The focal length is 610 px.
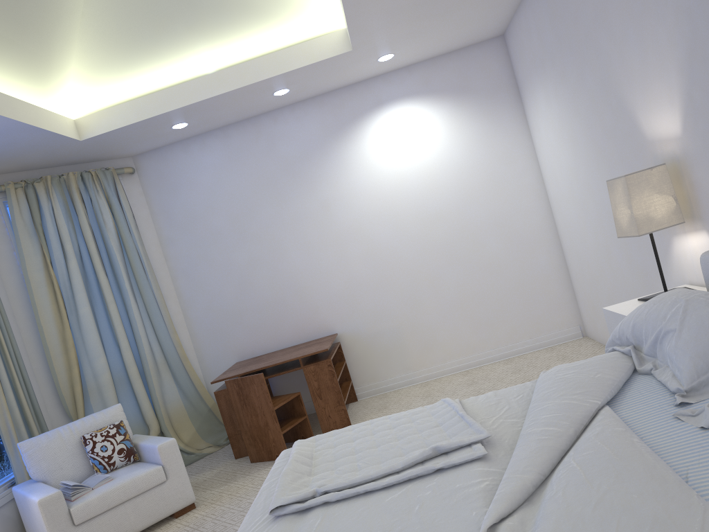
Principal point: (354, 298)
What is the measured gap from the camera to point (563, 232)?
15.8 ft

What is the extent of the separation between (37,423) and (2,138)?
188 cm

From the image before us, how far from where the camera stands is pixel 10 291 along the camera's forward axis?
14.6 ft

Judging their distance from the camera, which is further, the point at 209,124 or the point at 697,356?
the point at 209,124

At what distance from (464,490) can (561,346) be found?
3.64 meters

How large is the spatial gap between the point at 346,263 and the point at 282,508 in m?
3.42

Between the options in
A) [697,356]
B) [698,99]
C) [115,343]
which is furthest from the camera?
[115,343]

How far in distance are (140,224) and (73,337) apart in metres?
1.08

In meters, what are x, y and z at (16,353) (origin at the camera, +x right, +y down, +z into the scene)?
(-2.32, 0.38, 4.21)

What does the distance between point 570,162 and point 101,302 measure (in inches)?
142

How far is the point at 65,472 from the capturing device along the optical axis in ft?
11.9

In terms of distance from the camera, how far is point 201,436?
16.5 ft

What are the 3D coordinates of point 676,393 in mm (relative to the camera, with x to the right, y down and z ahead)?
(979, 286, 1866)

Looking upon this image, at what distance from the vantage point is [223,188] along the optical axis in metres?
5.09

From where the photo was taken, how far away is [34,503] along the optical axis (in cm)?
323

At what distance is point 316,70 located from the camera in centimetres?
430

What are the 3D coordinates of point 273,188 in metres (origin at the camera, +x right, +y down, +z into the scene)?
(-0.67, -0.91, 5.07)

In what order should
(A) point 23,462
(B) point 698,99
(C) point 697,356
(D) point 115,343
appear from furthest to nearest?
(D) point 115,343 → (A) point 23,462 → (B) point 698,99 → (C) point 697,356

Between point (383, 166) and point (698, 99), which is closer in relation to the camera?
point (698, 99)

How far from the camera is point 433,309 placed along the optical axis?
5074mm

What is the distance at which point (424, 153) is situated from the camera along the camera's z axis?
4960 millimetres

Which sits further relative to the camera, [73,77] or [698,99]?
[73,77]

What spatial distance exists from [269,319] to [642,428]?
3.79 meters
